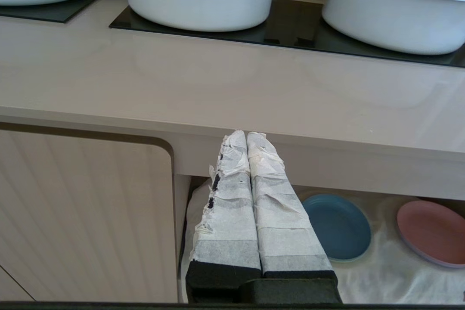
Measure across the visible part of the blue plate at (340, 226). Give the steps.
Physical size: about 18.3 cm
Opposite edges: (325, 194), (356, 257)
Size in the image = sqrt((356 - 325)^2 + (257 - 194)^2) = 70 px
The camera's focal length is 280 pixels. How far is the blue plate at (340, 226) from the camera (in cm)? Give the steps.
Depth = focal length * physical size / size in the image = 280 * 18.3 / 70 = 73.2 cm
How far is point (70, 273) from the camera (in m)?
0.626
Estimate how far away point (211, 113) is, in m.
0.367
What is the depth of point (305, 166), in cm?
39.6
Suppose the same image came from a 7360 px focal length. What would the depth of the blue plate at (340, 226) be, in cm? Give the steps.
Depth = focal length * physical size / size in the image = 7360 * 18.3 / 70 = 1924.1 cm
